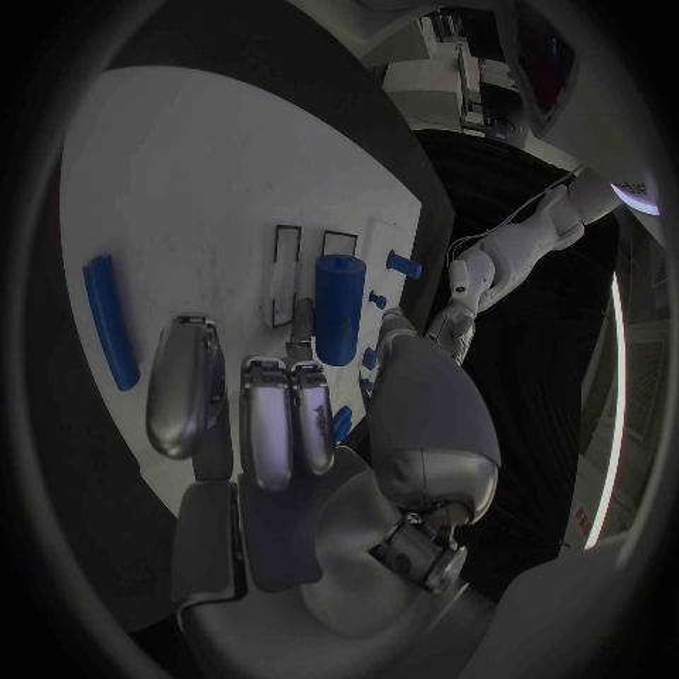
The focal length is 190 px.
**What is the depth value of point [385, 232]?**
Maybe 0.208 meters.

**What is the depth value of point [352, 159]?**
Maybe 0.140 meters.

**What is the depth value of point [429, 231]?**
Maybe 0.347 meters.

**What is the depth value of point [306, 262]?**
Maybe 0.129 meters.

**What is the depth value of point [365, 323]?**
Maybe 0.251 meters.

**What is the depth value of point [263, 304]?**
Maybe 0.130 meters.

